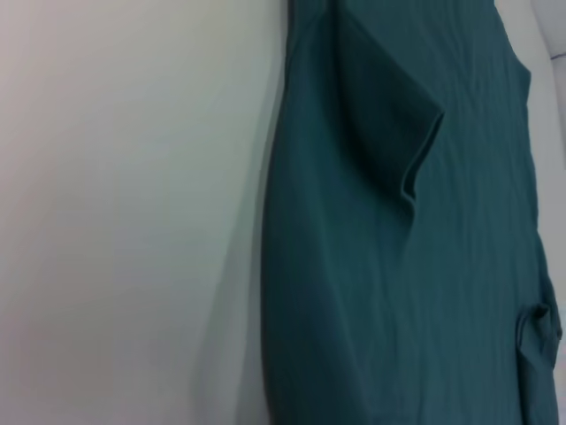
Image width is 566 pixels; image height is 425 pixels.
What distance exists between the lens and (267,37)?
243 millimetres

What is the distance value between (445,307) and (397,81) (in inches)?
6.41

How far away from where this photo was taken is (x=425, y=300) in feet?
1.10

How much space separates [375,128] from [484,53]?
0.39 m

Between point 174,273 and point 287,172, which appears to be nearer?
point 174,273

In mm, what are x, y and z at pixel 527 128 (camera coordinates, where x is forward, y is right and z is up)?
(741, 341, 119)

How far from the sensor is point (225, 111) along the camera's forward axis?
208mm

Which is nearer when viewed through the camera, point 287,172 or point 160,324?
point 160,324

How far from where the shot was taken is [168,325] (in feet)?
0.54

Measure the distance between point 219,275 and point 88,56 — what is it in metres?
0.08

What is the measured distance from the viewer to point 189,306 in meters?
0.17

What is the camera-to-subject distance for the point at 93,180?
0.15m

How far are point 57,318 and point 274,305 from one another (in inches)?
3.53

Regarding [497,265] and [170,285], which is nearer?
[170,285]

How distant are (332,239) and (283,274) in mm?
47

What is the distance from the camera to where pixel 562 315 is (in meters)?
0.71

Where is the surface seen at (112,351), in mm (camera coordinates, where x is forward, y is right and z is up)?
(148, -45, -37)

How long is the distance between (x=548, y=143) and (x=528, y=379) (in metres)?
0.54

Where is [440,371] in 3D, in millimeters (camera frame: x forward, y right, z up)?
(330, 100, -94)

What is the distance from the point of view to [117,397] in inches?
5.75

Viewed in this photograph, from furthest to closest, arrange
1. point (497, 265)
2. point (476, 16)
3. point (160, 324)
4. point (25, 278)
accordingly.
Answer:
point (476, 16), point (497, 265), point (160, 324), point (25, 278)

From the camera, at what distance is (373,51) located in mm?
274

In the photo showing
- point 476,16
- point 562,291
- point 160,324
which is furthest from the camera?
point 562,291
